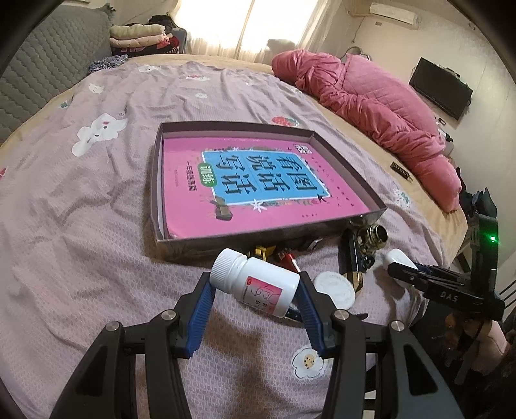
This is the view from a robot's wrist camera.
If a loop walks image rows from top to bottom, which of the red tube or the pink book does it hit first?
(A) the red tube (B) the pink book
(B)
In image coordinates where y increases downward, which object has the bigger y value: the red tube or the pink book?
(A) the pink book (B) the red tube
(B)
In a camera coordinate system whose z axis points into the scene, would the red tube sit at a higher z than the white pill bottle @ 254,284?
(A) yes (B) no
(A)
